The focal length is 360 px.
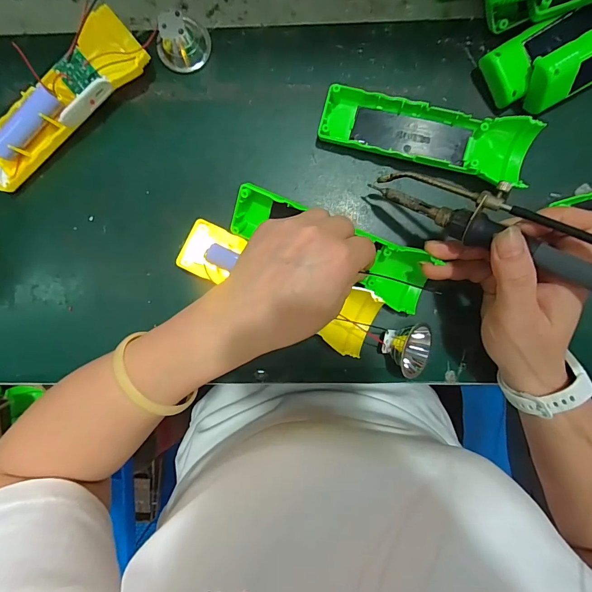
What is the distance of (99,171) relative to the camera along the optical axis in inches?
11.98

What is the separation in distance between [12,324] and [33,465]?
5.70 inches

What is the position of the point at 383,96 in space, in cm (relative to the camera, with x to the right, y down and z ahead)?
(6.8, -15.5, 27.9)

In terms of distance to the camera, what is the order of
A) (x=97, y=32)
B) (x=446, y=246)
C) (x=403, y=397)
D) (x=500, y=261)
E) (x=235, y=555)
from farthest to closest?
(x=403, y=397) > (x=97, y=32) > (x=446, y=246) > (x=500, y=261) > (x=235, y=555)

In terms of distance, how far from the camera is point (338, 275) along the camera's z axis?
21.1cm

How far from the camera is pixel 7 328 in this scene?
12.34 inches

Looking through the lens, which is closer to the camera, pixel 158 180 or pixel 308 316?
pixel 308 316

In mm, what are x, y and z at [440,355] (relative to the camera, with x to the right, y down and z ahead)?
(122, 50, 302)

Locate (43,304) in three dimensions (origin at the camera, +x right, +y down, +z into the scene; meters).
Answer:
(-0.219, 0.007, 0.310)

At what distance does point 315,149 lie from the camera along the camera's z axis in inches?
11.77

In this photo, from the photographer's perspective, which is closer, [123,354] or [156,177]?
[123,354]

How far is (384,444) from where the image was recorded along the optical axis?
0.752 ft

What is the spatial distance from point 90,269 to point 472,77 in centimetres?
35.8

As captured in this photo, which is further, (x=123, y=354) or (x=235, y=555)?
(x=123, y=354)

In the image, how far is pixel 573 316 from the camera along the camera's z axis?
22.2cm

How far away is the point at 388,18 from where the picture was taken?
0.294 metres

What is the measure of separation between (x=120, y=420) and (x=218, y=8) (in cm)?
32.8

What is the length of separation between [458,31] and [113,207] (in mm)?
322

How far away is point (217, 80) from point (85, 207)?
0.156 metres

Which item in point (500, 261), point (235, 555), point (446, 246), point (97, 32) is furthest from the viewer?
point (97, 32)

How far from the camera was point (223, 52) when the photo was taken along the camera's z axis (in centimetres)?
29.8

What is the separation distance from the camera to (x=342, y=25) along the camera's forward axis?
0.973 ft

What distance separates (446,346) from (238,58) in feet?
0.980
